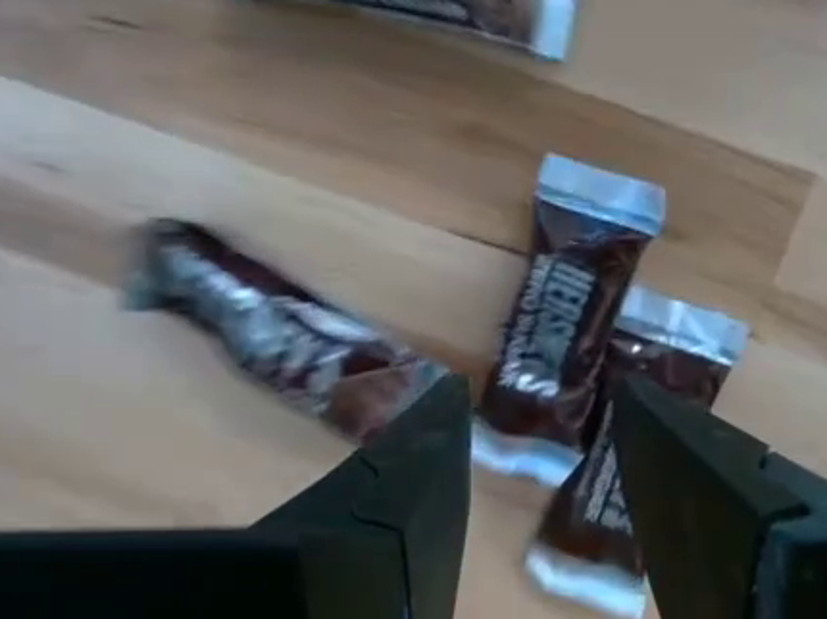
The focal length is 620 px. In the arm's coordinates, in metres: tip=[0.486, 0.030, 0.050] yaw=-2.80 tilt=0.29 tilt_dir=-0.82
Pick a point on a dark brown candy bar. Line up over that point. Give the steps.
Dark brown candy bar: at (302, 346)
Where the gripper would land: (555, 357)
Error right in the image ≈ -0.060 m
Error up in the image ≈ 0.002 m
Image right, in the arm's axes = (cos(yaw), sin(yaw)) = (cos(-2.80), sin(-2.80)) = (-0.942, -0.335)
Image up, in the arm's axes = (-sin(yaw), cos(yaw)) = (0.335, -0.942)
Move = error right × image right + error up × image up = -0.060 × (-0.942, -0.335) + 0.002 × (0.335, -0.942) = (0.057, 0.018) m
New position = tip + move = (0.486, 0.030) + (0.057, 0.018) = (0.543, 0.048) m
Distance to move = √(0.057² + 0.018²) = 0.060 m
Lined up before the move (within 0.02 m)? 0.060 ≥ 0.02, so no
